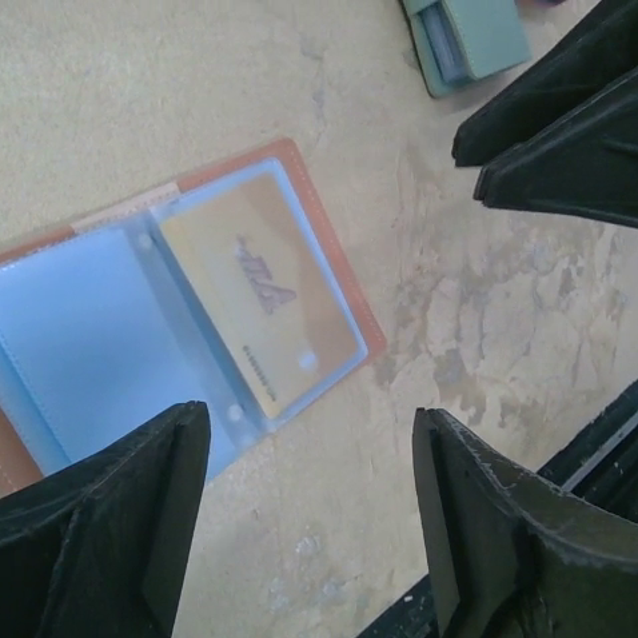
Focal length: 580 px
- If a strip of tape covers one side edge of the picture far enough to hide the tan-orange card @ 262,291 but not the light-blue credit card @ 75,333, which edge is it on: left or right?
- right
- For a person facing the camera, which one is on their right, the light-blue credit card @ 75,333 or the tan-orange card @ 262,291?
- the light-blue credit card
